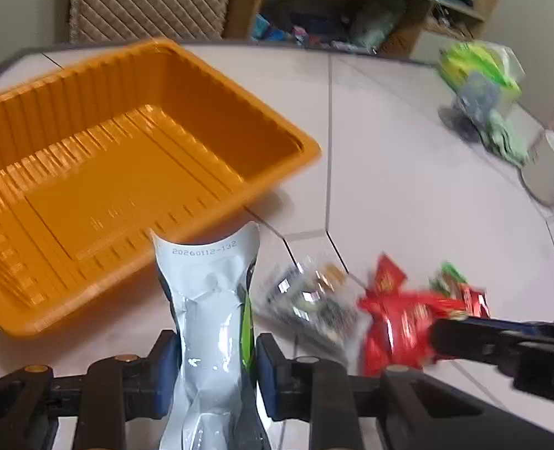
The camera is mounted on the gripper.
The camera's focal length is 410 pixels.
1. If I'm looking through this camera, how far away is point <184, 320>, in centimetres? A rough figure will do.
It's roughly 15 cm from the lens.
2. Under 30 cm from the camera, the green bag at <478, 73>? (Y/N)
N.
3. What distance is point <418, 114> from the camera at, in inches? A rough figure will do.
Around 24 in.
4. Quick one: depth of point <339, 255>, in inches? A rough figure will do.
Looks like 14 in.
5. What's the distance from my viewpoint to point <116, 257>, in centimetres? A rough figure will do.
It's 29 cm away.
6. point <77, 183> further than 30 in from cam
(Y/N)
N.
